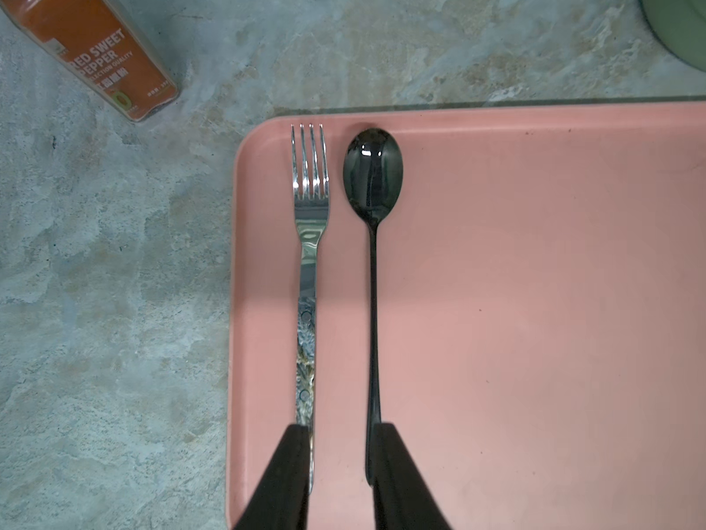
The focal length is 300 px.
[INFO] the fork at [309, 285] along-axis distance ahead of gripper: 109 mm
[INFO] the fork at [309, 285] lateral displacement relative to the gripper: 21 mm left
